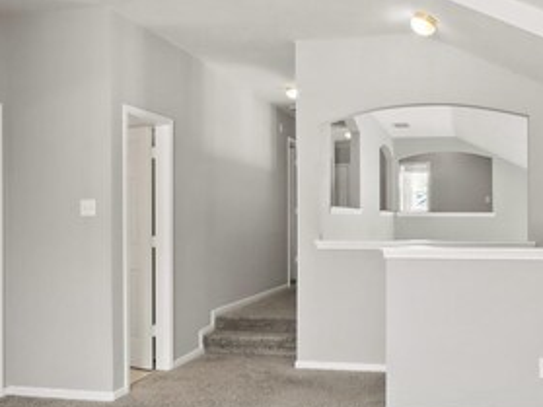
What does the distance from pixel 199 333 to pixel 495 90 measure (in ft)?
10.4

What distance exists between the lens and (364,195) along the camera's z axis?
7497 mm

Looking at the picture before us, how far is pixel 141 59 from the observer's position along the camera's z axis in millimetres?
4528

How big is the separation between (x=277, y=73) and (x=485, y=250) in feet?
10.0

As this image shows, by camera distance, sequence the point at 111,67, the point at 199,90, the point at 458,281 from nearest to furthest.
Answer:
the point at 458,281
the point at 111,67
the point at 199,90

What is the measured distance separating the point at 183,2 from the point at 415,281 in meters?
2.27

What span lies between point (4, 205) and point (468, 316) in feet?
10.2

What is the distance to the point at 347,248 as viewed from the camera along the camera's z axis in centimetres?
471

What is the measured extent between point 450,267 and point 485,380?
0.68 m

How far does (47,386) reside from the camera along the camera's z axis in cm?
428

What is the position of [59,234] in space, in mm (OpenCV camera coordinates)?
(-1392, 204, 4263)

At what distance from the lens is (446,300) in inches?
140

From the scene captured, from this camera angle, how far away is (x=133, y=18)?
435 centimetres

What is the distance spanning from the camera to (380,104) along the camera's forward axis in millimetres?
4679

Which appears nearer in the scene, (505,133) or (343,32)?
(343,32)

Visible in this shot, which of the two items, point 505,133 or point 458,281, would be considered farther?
point 505,133

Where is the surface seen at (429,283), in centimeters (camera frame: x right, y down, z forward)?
(94, 47, 358)

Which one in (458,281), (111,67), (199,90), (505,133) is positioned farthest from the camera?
(505,133)

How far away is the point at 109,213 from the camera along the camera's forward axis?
4.17 m

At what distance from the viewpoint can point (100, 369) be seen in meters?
4.16

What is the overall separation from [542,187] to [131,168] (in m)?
3.20

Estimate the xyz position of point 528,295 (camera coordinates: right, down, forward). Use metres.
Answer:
(1.48, 0.52, 3.40)
